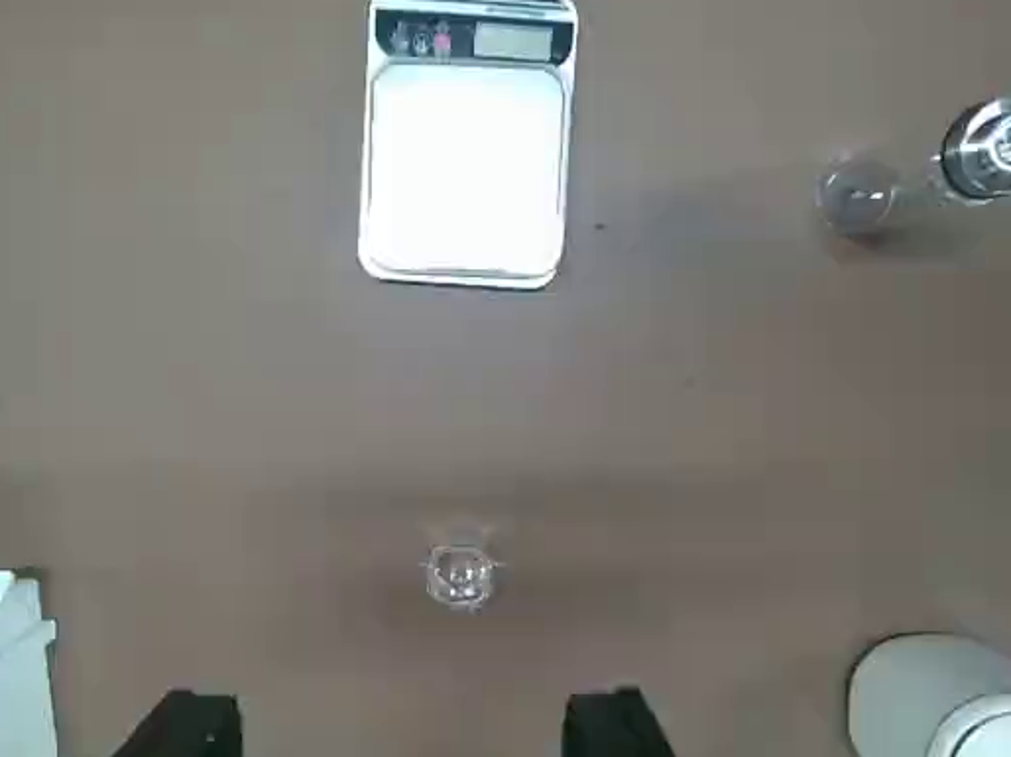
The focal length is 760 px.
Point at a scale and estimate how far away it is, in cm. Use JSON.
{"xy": [471, 65], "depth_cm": 53.6}
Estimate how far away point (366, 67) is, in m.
0.554
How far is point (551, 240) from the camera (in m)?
0.554
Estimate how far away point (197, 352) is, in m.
0.593
